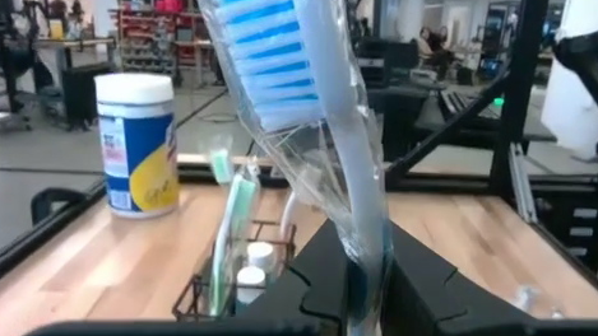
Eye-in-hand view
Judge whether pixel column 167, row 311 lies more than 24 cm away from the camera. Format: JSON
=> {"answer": true}
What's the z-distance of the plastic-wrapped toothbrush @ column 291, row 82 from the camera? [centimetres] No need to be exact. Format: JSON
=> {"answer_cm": 8}
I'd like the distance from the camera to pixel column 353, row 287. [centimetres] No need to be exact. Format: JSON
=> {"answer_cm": 9}
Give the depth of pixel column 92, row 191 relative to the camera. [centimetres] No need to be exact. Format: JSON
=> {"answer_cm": 69}
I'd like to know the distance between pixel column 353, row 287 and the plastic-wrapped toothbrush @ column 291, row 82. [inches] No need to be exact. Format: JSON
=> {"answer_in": 2}
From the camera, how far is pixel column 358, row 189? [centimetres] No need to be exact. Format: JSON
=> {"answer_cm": 8}
